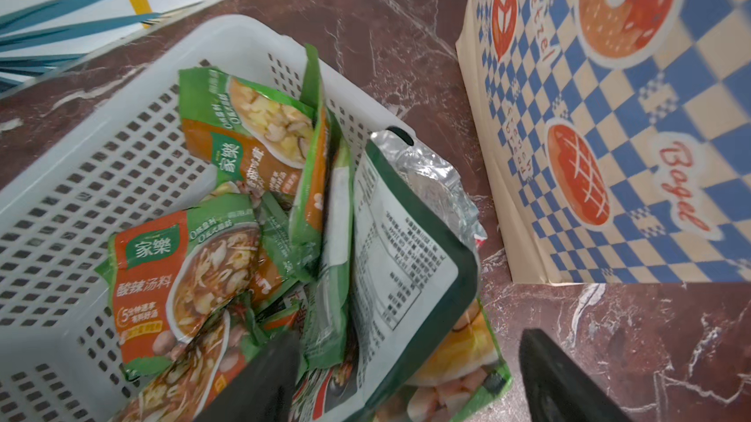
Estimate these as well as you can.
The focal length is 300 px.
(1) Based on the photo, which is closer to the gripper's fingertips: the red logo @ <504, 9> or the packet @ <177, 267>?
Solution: red logo
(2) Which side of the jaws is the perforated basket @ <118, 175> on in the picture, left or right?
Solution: left
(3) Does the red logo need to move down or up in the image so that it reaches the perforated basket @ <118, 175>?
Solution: down
